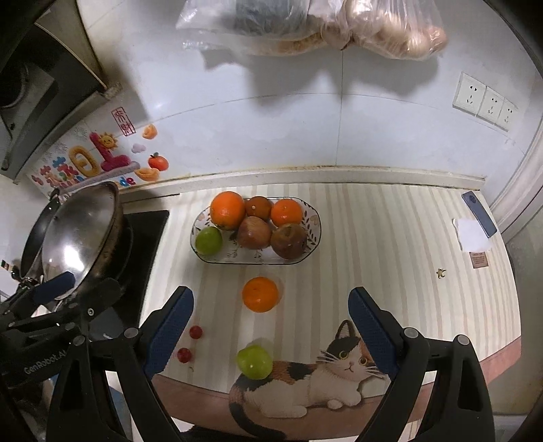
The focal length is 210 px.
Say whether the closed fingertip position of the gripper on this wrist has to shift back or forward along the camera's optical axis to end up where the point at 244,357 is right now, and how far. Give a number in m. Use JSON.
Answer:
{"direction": "forward", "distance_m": 0.159}

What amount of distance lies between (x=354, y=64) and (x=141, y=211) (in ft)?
2.160

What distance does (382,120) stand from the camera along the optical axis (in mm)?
346

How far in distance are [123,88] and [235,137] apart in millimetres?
285

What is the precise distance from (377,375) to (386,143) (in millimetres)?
476

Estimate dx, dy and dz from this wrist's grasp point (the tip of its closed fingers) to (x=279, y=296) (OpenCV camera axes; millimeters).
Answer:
(16, 85, 249)

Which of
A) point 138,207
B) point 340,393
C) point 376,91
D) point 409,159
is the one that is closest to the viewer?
point 340,393

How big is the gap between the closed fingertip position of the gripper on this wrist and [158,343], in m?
0.077

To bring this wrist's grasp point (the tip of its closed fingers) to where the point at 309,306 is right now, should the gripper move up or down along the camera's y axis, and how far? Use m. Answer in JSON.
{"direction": "down", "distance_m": 0.099}

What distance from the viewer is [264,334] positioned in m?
0.345

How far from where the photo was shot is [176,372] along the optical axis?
0.315m

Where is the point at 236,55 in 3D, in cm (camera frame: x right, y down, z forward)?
(-5.7, -29.6, 25.8)

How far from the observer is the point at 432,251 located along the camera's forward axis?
1.210 ft

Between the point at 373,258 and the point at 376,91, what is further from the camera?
the point at 373,258

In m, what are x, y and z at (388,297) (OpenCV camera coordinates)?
(0.226, 0.127, 0.342)

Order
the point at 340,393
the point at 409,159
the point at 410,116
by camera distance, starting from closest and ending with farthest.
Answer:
1. the point at 340,393
2. the point at 410,116
3. the point at 409,159

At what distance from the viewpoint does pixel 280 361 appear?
1.031 feet

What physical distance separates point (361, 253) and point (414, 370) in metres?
0.378

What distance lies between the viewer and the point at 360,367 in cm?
28.5

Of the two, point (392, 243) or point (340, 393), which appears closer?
point (340, 393)

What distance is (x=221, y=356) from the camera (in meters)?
0.330

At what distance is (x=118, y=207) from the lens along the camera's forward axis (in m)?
0.363

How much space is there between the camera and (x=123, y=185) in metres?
0.547

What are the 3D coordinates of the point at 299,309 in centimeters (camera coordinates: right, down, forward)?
(5.4, 14.1, 36.0)

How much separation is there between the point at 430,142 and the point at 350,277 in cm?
38.0

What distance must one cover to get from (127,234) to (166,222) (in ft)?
0.382
